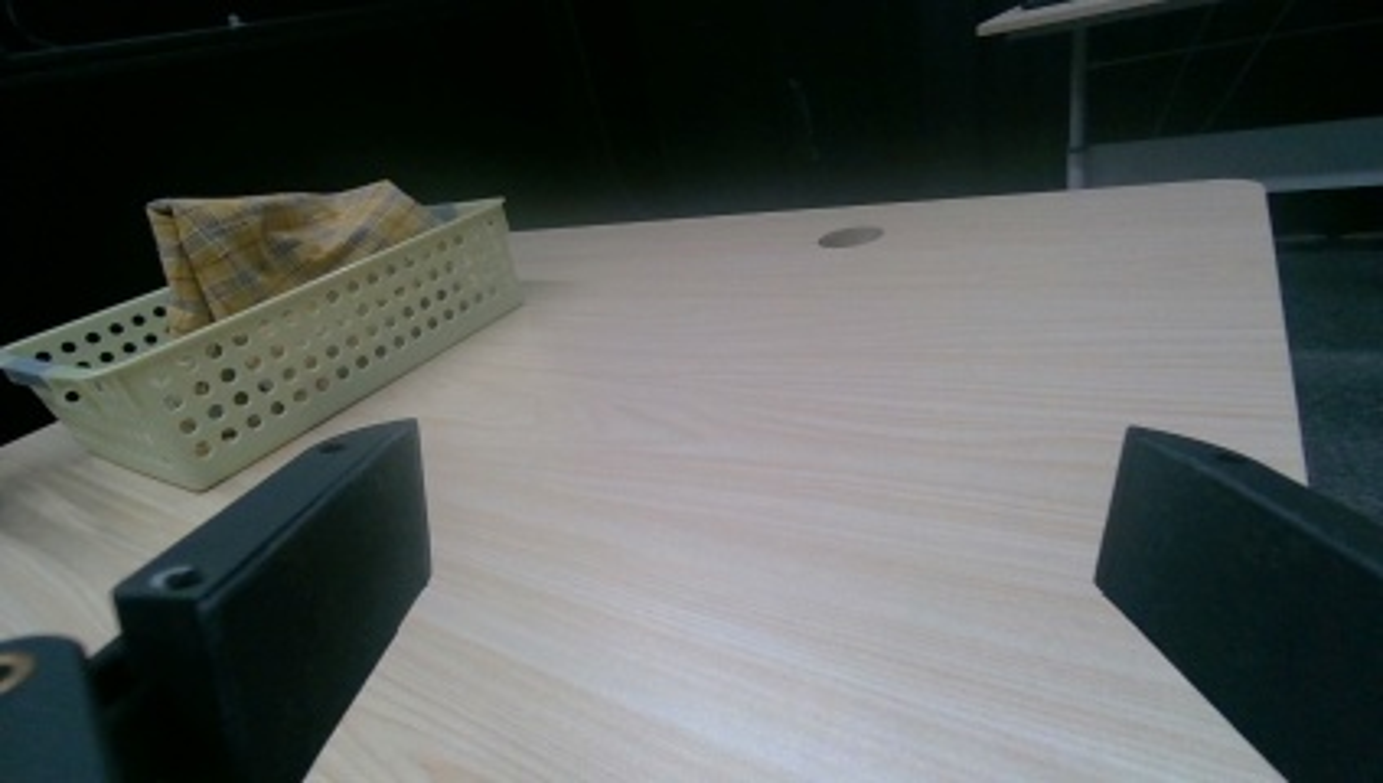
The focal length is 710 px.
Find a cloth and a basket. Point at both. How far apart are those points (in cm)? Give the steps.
Cloth: at (278, 236), depth ≈ 46.9 cm
Basket: at (278, 357), depth ≈ 42.4 cm
Difference across the image ≈ 8.7 cm
Depth difference = 46.9 - 42.4 = 4.5 cm
Straight-line distance = sqrt(difference across the image^2 + depth difference^2) = sqrt(8.7^2 + 4.5^2) = 9.8 cm
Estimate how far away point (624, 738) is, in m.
0.195
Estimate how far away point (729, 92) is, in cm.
176.1
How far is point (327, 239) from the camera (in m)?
0.497
